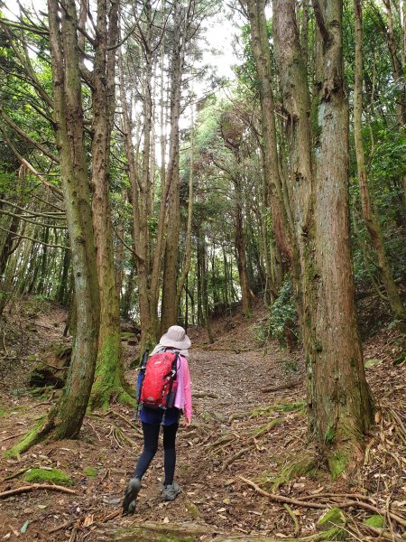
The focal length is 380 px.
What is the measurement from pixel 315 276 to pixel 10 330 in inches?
461

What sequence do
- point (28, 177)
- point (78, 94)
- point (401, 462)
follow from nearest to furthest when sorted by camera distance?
point (401, 462) → point (78, 94) → point (28, 177)

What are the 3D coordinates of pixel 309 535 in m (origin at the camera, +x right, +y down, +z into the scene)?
(0.76, 1.88, 2.74)

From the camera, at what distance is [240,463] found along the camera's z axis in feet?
14.2

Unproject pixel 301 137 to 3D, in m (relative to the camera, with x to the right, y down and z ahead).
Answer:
(1.05, -1.42, 4.09)

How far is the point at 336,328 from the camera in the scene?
3.57 m

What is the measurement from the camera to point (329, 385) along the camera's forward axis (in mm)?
3518

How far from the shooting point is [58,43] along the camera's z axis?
5.15 meters

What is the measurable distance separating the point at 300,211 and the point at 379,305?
489 centimetres

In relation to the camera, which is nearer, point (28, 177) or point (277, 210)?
point (277, 210)

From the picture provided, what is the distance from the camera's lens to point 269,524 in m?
3.01

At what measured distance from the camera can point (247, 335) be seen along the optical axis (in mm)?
18953

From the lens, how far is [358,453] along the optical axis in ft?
10.9

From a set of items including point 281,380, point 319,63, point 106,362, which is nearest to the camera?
point 319,63

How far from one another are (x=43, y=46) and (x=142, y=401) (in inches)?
346

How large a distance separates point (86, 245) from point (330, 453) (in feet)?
11.9

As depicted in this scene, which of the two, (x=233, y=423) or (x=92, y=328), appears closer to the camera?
(x=92, y=328)

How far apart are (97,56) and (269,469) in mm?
6815

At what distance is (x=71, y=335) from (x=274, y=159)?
939 cm

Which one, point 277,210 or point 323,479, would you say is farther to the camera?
point 277,210

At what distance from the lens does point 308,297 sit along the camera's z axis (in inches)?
152

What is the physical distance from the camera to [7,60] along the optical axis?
975cm

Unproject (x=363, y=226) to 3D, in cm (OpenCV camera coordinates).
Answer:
(331, -92, 796)
